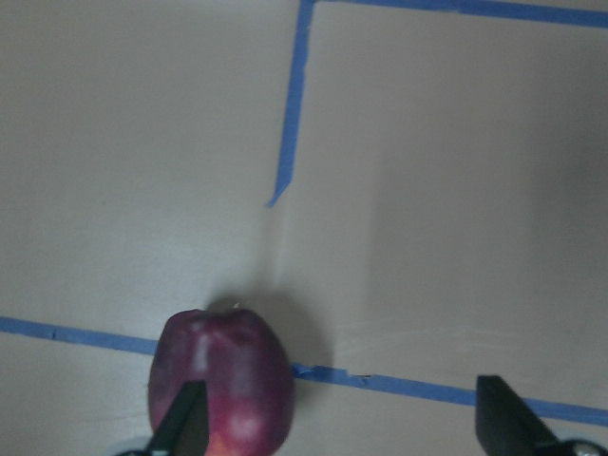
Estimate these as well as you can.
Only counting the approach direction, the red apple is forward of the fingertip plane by 8 cm.
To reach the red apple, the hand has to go left.
